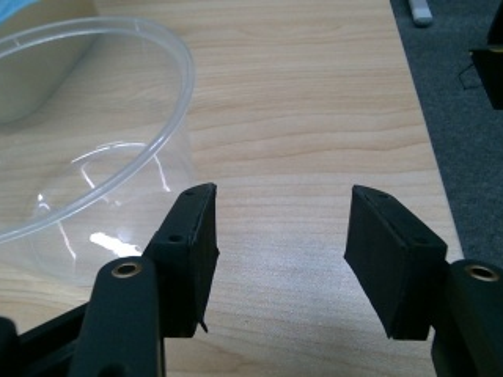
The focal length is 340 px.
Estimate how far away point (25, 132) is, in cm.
21.9
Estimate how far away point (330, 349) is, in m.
0.127
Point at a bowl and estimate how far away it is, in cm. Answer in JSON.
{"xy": [58, 170], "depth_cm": 19.5}
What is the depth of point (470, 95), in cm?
112.9
